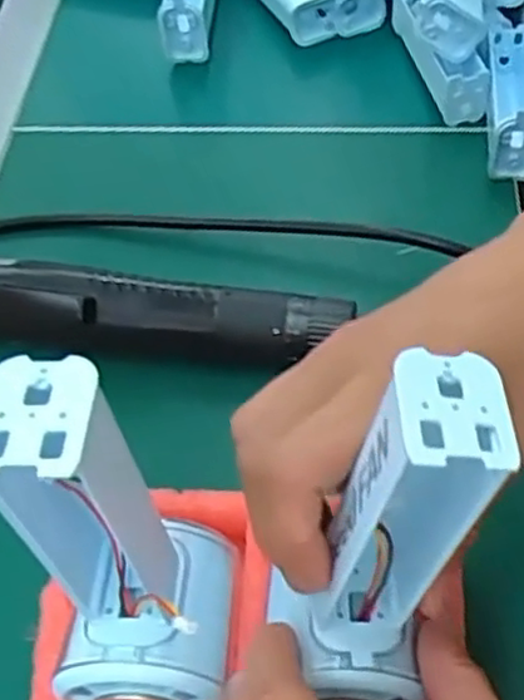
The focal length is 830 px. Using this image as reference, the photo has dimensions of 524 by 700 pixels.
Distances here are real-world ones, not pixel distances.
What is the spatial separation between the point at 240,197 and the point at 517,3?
0.21 m

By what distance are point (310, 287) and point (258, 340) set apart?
8.7 centimetres

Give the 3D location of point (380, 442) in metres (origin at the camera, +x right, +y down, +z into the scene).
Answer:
(0.028, 0.022, 0.191)

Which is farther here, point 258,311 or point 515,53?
point 515,53

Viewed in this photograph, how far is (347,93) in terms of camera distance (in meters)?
0.54

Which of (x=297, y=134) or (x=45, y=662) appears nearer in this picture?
(x=45, y=662)

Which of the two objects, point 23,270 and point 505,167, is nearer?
point 23,270

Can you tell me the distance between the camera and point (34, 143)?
0.54 meters

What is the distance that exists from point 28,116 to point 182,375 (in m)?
0.23

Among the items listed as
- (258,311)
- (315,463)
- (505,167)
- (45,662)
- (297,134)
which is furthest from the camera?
(297,134)

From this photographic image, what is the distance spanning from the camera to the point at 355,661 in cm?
23.6

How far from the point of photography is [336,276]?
45.0cm

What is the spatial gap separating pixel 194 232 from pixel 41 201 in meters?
0.14

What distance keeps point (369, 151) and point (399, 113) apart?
31mm

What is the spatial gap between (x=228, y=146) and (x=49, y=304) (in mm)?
187

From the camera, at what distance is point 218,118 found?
523 mm

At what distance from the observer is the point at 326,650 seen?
239mm

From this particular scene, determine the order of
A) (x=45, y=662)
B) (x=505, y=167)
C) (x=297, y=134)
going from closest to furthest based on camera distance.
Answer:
(x=45, y=662) → (x=505, y=167) → (x=297, y=134)

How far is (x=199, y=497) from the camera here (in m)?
0.31

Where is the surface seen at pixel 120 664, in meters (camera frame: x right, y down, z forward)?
(-0.042, 0.094, 0.243)

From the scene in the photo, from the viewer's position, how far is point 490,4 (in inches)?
21.01

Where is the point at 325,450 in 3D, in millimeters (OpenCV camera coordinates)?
(16, 26, 211)

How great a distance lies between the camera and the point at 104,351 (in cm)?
40.3
